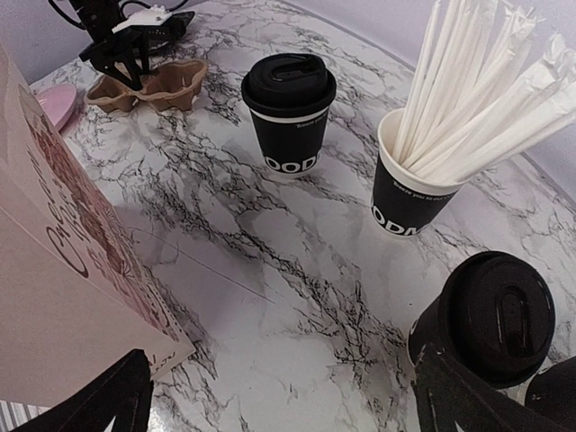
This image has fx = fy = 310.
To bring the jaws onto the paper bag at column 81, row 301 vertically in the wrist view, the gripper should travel 0.4 cm up.
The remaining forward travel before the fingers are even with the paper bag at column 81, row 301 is 2.3 cm.
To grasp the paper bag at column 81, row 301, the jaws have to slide left.
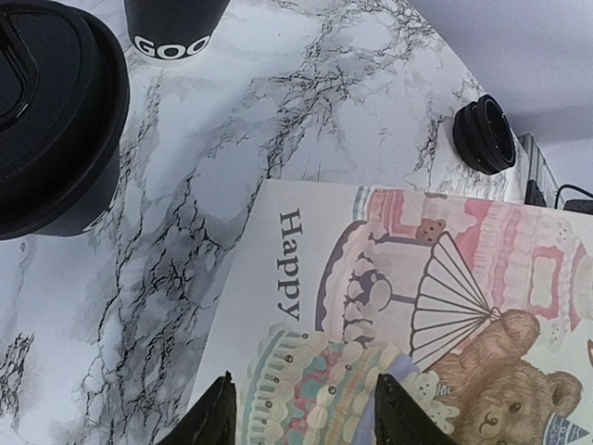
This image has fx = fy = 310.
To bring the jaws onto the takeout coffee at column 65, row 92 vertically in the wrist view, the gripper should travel 9.5 cm up.
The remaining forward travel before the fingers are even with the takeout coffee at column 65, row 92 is 1.4 cm.
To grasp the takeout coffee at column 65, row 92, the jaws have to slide left.
